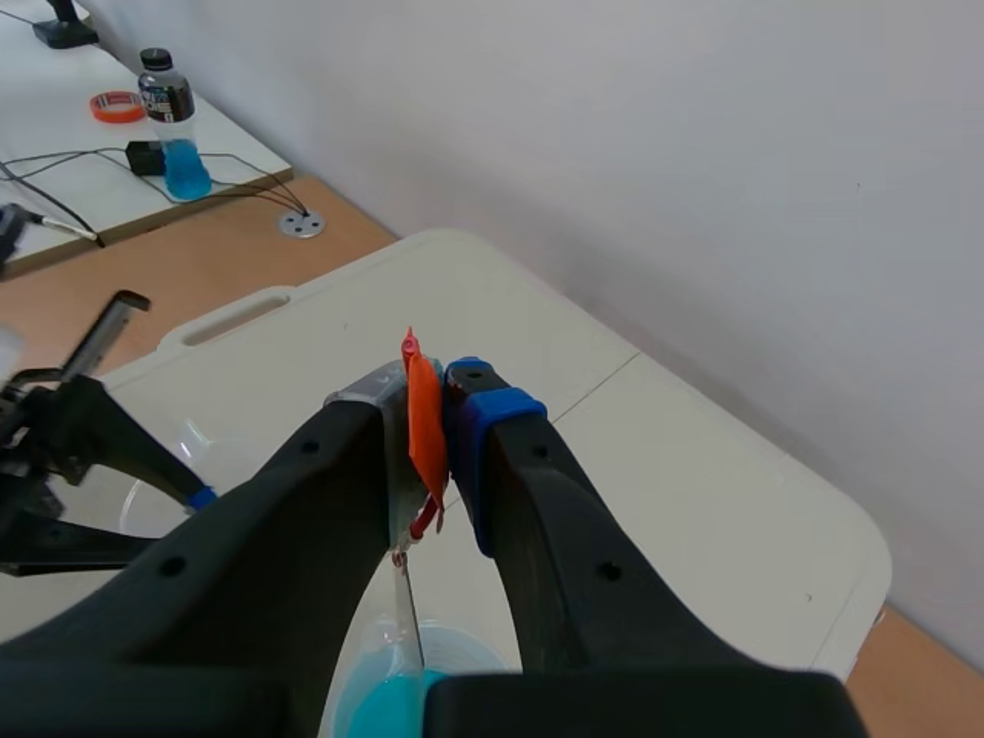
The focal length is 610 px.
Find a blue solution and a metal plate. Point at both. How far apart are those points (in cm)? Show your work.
Blue solution: pixel (186, 176), depth ≈ 96.9 cm
Metal plate: pixel (299, 226), depth ≈ 98.8 cm
Difference across the image ≈ 19.5 cm
Depth difference = 98.8 − 96.9 = 1.9 cm
Straight-line distance = √(difference across the image² + depth difference²) = √(19.5² + 1.9²) = 19.6 cm
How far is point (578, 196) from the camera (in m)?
0.725
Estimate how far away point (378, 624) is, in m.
0.388
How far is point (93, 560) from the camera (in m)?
0.244
